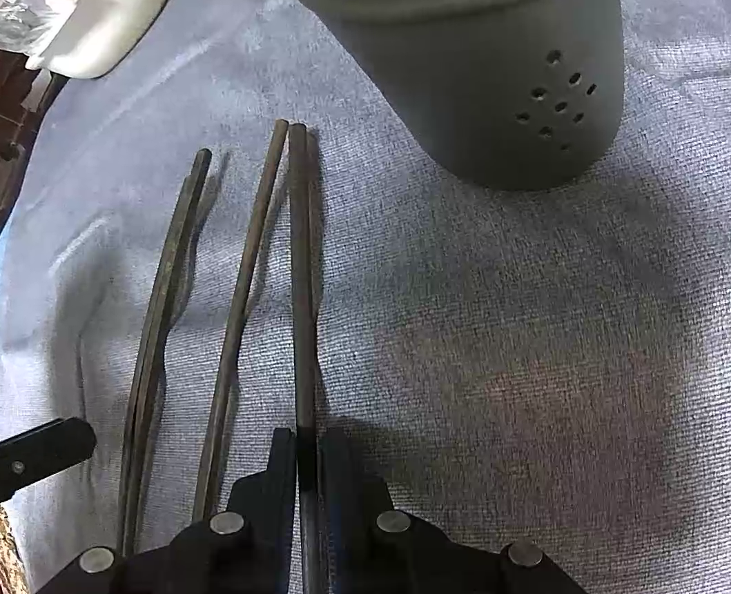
1. How far from the camera would you say the holder at pixel 491,35 is? No need to be exact. (Use "can't see it" if it's out of view.)
around 63 millimetres
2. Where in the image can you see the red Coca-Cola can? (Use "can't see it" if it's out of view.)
can't see it
3. Which has more distance from the camera: the point at 199,93 or the point at 403,426?
the point at 199,93
